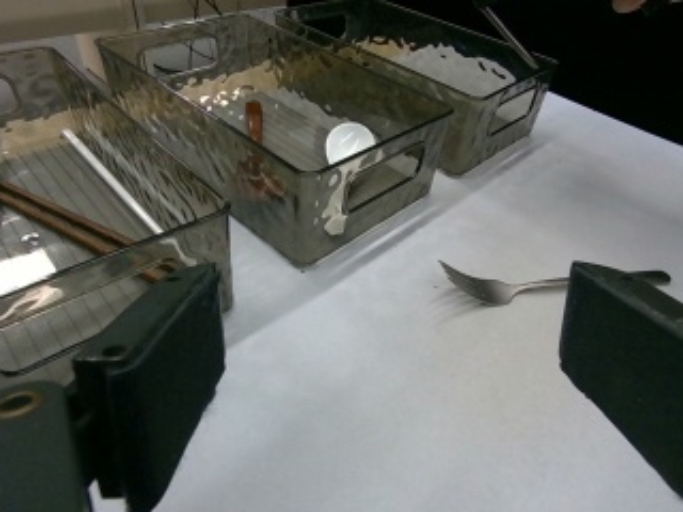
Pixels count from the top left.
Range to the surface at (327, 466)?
Somewhere near 8.6 in.
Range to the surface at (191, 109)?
Somewhere near 12.5 in.
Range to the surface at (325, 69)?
Somewhere near 16.4 in.
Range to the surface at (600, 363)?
Somewhere near 3.3 in.
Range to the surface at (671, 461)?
Somewhere near 2.8 in.
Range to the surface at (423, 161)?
Somewhere near 13.7 in.
